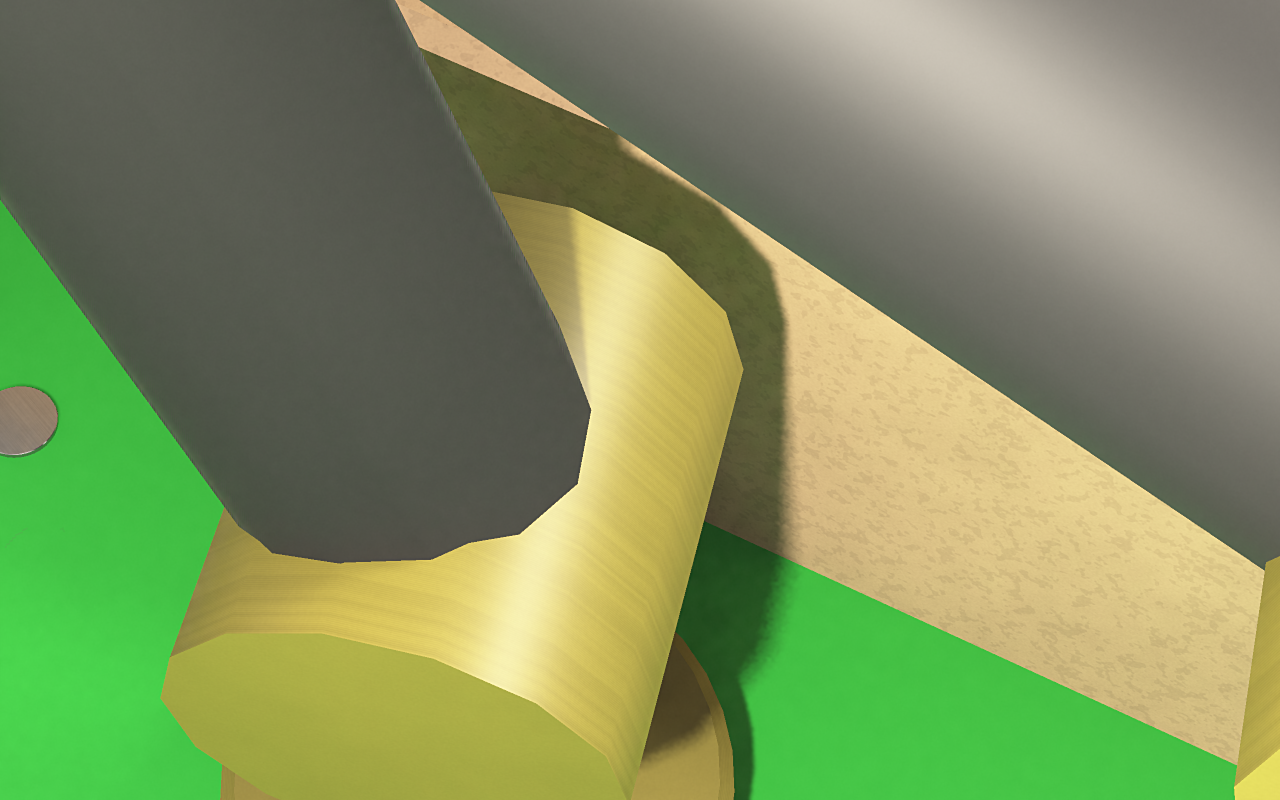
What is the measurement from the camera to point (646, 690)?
0.60 m

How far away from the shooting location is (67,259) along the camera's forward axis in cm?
50.0

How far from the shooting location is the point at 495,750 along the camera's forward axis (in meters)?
0.59

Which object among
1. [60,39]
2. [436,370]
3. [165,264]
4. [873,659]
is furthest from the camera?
[873,659]

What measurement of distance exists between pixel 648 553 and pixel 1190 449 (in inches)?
10.58

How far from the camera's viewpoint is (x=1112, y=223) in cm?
32.7

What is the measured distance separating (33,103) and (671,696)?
1.131 feet

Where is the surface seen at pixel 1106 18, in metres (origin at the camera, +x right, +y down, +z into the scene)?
(0.053, -0.043, 0.322)

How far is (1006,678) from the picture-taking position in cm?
80.3

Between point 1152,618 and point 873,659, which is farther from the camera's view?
point 873,659

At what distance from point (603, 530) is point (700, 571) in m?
0.23

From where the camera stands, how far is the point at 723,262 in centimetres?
71.2

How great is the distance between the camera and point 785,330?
723 millimetres

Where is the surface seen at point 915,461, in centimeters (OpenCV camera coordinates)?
(7.2, 1.6, 74.4)

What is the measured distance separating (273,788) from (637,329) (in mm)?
135

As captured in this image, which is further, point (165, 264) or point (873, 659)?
point (873, 659)

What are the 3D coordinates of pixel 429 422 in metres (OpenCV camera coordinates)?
(-0.040, 0.004, 0.543)

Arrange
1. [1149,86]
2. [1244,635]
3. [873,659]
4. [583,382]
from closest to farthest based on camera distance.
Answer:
1. [1149,86]
2. [583,382]
3. [1244,635]
4. [873,659]

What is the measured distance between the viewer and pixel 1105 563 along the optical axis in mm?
739

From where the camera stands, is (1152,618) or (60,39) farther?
(1152,618)

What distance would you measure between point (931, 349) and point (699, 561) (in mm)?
146

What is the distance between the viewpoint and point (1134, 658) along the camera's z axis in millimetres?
771
